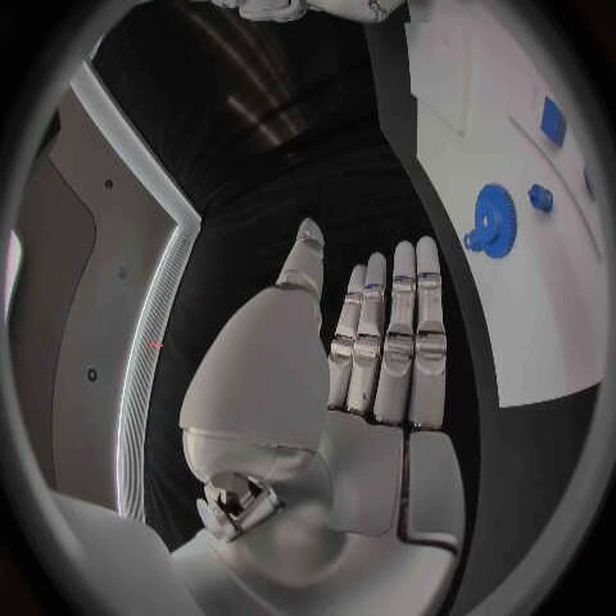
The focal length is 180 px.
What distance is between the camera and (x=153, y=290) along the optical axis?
1004 millimetres

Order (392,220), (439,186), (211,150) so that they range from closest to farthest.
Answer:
(439,186) → (392,220) → (211,150)

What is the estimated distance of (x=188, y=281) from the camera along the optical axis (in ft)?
3.70

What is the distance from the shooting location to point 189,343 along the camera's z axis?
2.999 feet

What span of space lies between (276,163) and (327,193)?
52.0 cm

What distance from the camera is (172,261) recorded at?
113.3 centimetres

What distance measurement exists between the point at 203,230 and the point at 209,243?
25.2 cm

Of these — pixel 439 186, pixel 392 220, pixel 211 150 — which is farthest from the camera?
pixel 211 150

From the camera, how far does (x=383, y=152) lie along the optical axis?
807 millimetres

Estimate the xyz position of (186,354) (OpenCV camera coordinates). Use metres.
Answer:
(-0.753, 0.229, 0.896)

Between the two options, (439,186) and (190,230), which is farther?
(190,230)

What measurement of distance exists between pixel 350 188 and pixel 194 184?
4.235 feet

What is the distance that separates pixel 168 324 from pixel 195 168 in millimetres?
995

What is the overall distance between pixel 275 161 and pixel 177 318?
114.0 cm

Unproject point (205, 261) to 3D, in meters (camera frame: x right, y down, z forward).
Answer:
(-0.747, -0.271, 1.108)

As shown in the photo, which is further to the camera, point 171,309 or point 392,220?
point 171,309

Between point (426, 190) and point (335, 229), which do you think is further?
point (335, 229)

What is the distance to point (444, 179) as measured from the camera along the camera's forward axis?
8.11 inches

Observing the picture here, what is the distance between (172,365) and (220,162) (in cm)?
120.1

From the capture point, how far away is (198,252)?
3.949 feet

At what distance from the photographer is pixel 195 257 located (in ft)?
3.92

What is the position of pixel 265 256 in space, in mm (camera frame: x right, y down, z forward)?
(-235, -219, 882)

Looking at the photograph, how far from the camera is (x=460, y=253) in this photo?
20.6cm
